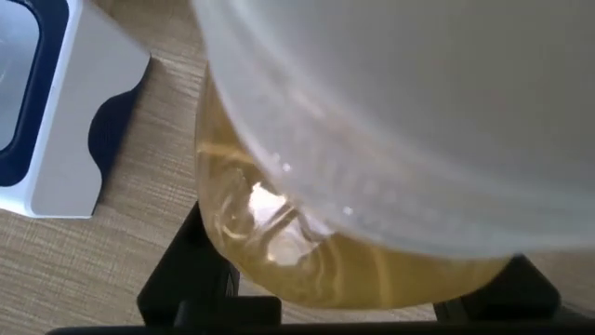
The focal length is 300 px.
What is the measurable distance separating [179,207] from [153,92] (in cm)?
7.0

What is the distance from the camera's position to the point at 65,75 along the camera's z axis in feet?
0.442

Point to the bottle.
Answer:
[390,186]

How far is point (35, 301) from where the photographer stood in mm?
160

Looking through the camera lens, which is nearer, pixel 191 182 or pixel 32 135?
pixel 32 135

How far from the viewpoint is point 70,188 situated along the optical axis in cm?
15.4

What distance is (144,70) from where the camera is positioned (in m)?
0.178

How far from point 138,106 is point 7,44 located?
6.4 centimetres

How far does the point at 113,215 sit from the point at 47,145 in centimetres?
4.9

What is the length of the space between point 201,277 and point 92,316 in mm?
132

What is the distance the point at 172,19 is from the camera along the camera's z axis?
18.3 cm

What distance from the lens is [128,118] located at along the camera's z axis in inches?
6.87

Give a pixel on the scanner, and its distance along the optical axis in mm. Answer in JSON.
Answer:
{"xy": [56, 121], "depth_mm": 138}

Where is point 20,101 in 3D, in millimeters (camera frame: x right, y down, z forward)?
(-117, -28, 127)

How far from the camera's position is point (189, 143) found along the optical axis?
0.570 ft

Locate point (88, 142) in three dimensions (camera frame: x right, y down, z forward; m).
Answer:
(-0.109, -0.013, 0.156)

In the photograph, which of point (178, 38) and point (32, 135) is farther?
point (178, 38)

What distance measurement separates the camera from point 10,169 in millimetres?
132
